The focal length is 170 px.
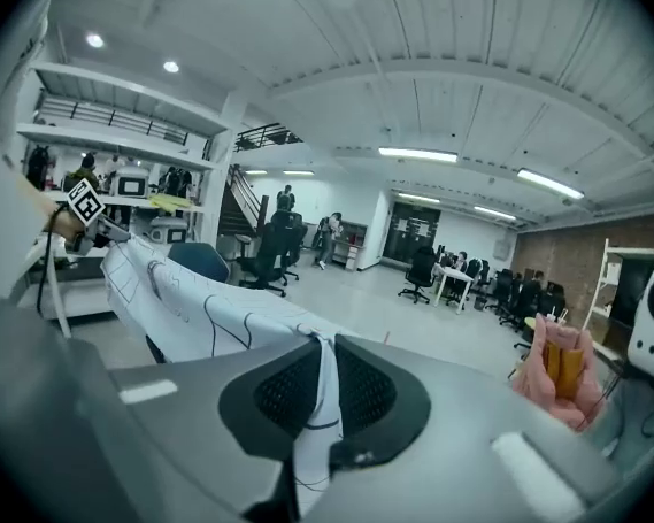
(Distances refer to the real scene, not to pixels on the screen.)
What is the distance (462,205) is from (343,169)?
3.564m

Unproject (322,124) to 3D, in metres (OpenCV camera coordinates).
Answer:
(-0.106, -2.664, 2.814)

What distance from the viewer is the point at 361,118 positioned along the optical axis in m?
2.429

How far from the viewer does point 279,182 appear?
5.108 m

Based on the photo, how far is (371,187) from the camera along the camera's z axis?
4118 mm

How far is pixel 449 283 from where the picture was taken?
3320mm

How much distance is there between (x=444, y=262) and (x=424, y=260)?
877 mm

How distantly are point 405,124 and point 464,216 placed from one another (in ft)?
10.858

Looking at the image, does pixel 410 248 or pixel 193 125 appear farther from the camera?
pixel 410 248

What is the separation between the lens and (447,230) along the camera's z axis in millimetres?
4276

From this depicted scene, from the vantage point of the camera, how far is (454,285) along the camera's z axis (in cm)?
323.5

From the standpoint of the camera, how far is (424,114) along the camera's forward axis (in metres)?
1.869

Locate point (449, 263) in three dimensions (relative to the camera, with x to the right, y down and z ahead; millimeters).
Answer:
(2878, 87, 3547)

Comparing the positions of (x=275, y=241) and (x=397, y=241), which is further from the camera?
(x=397, y=241)

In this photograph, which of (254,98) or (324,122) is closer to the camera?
(254,98)

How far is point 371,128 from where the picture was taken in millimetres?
2660

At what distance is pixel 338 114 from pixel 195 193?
8.430 ft

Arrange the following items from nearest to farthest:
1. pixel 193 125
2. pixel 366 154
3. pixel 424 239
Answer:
1. pixel 193 125
2. pixel 366 154
3. pixel 424 239

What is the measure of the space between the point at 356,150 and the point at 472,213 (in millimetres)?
3743

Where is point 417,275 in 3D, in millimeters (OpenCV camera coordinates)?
(1834, 296, 3262)

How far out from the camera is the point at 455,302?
10.992 feet

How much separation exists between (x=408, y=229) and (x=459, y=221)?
59.41 inches

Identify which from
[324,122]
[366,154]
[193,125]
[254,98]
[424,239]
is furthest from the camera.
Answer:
[424,239]
